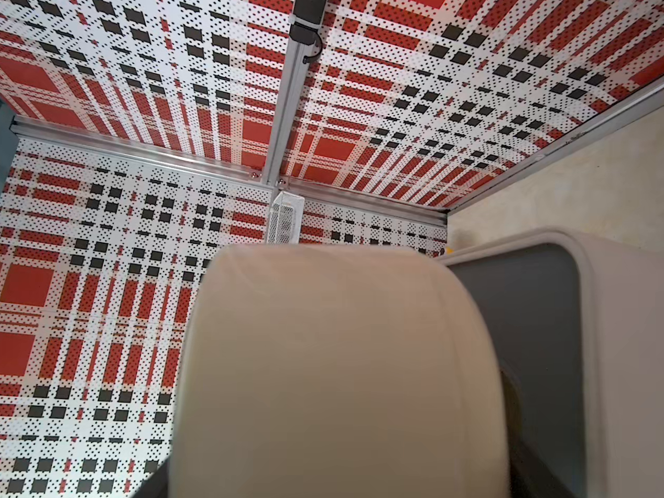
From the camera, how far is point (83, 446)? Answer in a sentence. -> Point (83, 446) appears at a camera distance of 64.4 cm.
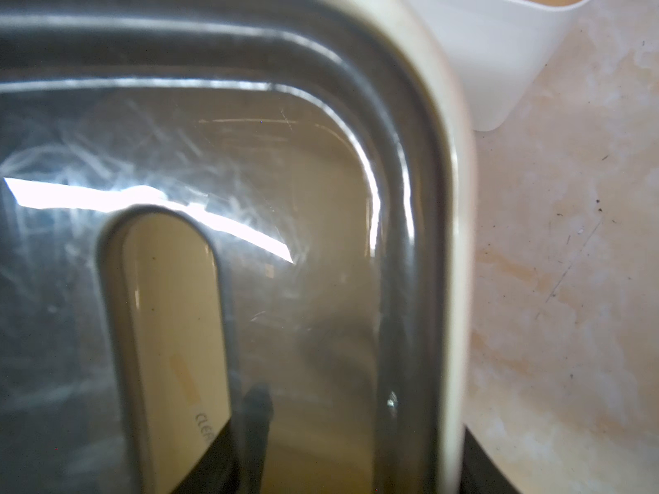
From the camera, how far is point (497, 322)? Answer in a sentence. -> Point (497, 322) appears at a camera distance of 18.0 cm.
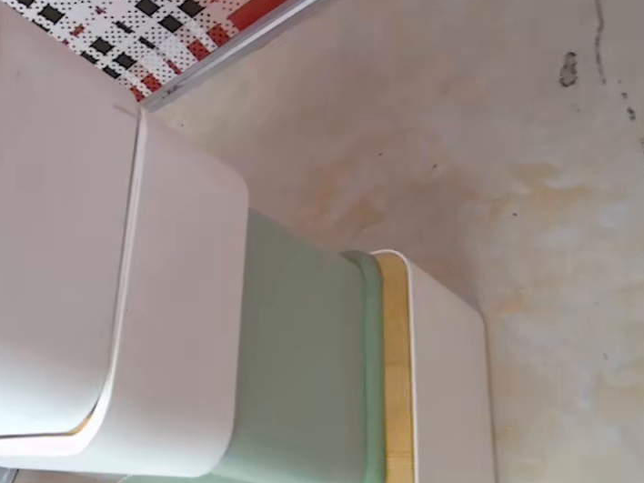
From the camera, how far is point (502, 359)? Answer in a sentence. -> Point (502, 359) appears at a camera distance of 38.5 cm.
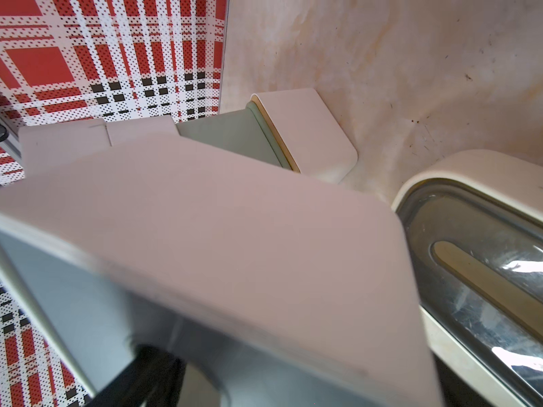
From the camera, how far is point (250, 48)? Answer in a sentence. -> Point (250, 48) appears at a camera distance of 43.2 cm.
